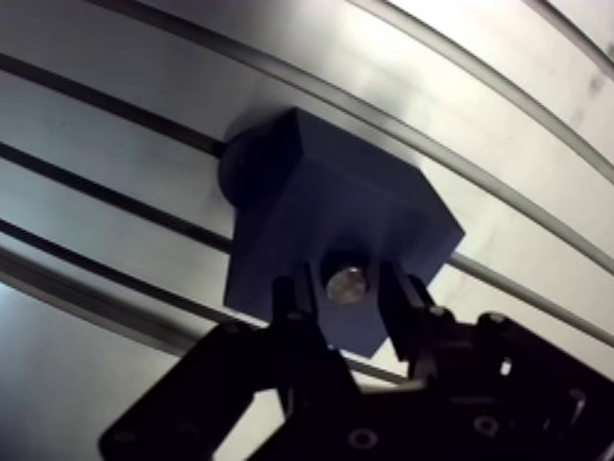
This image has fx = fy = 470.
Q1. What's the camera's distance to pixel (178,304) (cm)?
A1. 28.1

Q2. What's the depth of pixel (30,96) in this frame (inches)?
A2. 8.2

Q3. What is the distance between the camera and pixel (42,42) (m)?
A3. 0.196

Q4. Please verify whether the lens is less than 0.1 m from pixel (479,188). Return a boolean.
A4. false

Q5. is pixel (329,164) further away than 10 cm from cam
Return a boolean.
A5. true

